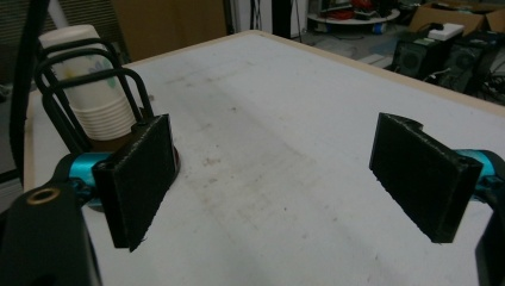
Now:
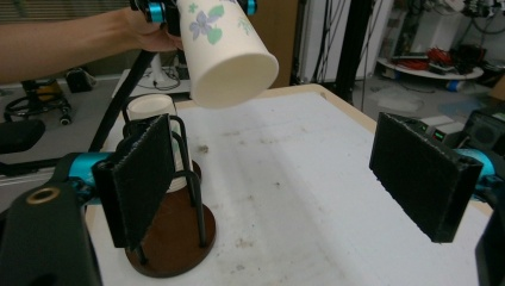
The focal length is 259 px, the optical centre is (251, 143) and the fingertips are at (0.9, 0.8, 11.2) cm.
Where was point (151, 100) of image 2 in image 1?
[67, 28]
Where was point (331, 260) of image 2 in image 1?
[300, 153]
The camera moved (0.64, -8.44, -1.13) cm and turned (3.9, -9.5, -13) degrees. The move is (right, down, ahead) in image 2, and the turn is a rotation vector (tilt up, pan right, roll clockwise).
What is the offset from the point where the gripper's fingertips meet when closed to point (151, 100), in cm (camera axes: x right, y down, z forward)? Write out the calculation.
In image 1: (67, 28)
Lens distortion: small
Corrected for the turn = (67, 28) rotated by (-3.9, 9.5, 13) degrees = (153, 28)
Shift in y = 28 - 100 = -72 px
Pixels from centre = 28 - 143 = -115 px
Depth = (focal length * move down - pixels from centre * move ahead) / shift = (259 * (-8.44) - (-115) * (-1.13)) / (-72) = (-2185.96 - 129.95) / (-72) = -2315.91 / (-72) = 32.2 cm
Right of the camera = (x - centre x) * depth / focal length = (151 - 251) * 32.2 / 259 = -12.4 cm
Down from the camera = (y - centre y) * depth / focal length = (100 - 143) * 32.2 / 259 = -5.3 cm
Offset = (right, down, depth) - fingertips = (-12.4, -5.3, 32.2) - (0.9, 0.8, 11.2) = (-13.3, -6.1, 21.0) cm
Between the fingers? no
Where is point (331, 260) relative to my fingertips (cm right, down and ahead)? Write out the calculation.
In image 1: (300, 153)
Lens distortion: small
Corrected for the turn = (300, 153) rotated by (-3.9, 9.5, 13) degrees = (341, 188)
Shift in y = 188 - 260 = -72 px
Pixels from centre = 188 - 143 = 45 px
Depth = (focal length * move down - pixels from centre * move ahead) / shift = (259 * (-8.44) - 45 * (-1.13)) / (-72) = (-2185.96 - (-50.85)) / (-72) = -2135.11 / (-72) = 29.7 cm
Right of the camera = (x - centre x) * depth / focal length = (331 - 251) * 29.7 / 259 = 9.2 cm
Down from the camera = (y - centre y) * depth / focal length = (260 - 143) * 29.7 / 259 = 13.4 cm
Offset = (right, down, depth) - fingertips = (9.2, 13.4, 29.7) - (0.9, 0.8, 11.2) = (8.3, 12.6, 18.5) cm
Between the fingers? no
